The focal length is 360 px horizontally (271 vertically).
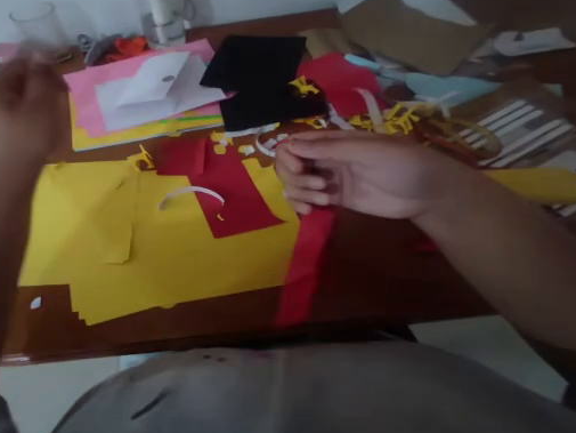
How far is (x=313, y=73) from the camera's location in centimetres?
59.8

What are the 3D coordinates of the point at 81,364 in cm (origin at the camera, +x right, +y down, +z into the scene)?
(-22.5, 21.9, 37.1)

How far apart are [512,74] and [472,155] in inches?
9.50

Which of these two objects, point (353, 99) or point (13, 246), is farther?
point (353, 99)

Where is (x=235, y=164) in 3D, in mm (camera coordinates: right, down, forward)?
(-75, -99, 514)

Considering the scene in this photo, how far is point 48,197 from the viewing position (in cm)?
44.2

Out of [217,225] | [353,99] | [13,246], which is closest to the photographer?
[13,246]

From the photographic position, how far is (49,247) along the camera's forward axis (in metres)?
0.413

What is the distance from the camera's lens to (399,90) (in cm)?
60.2

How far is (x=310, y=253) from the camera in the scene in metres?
0.344

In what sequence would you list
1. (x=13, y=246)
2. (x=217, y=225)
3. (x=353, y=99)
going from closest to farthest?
(x=13, y=246) → (x=217, y=225) → (x=353, y=99)

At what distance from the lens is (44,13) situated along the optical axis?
492 millimetres

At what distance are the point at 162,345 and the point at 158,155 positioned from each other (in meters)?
0.337

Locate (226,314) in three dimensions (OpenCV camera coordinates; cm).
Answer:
(-7.3, 15.2, 43.2)

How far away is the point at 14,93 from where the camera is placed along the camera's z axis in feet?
0.719

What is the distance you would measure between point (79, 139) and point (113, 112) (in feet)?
0.273

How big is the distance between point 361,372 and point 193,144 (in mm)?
414

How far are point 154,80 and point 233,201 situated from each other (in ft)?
1.037

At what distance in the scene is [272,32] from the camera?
657 millimetres

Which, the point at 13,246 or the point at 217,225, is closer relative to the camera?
the point at 13,246

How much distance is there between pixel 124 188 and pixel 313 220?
0.934ft

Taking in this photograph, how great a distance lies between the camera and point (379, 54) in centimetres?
65.7
